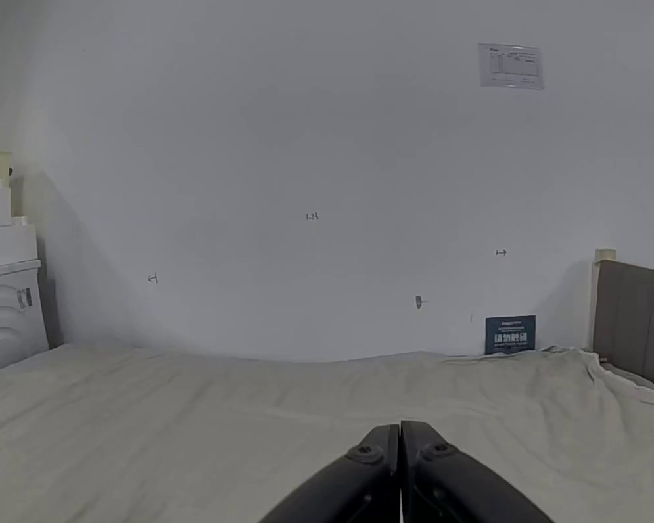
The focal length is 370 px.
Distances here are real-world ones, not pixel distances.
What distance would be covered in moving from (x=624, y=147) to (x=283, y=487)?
140.9 cm

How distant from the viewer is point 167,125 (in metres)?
1.278

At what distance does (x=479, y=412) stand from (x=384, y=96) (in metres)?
0.964

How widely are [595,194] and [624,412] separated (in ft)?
2.530

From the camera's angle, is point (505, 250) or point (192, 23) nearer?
point (505, 250)

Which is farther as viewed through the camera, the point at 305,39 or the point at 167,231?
the point at 167,231

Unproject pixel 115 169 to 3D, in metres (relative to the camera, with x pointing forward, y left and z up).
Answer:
(1.343, 0.861, 0.358)

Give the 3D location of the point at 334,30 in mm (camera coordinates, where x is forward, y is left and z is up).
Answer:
(1127, 8, 784)

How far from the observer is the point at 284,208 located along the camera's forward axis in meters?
1.217

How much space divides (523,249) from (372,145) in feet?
1.945

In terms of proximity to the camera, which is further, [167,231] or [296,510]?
[167,231]

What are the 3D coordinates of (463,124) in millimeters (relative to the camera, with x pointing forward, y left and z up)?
(1081, -418, 442)

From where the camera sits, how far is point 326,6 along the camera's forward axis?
1122 millimetres

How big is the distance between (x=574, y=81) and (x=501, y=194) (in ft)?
1.654

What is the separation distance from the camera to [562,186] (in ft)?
3.388

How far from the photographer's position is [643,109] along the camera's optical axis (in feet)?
3.047

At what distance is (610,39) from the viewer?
0.924 metres

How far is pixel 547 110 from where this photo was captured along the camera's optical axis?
101.6cm

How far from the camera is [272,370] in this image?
110.4 cm

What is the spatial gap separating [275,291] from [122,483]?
0.793 meters

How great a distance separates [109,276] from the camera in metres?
1.392
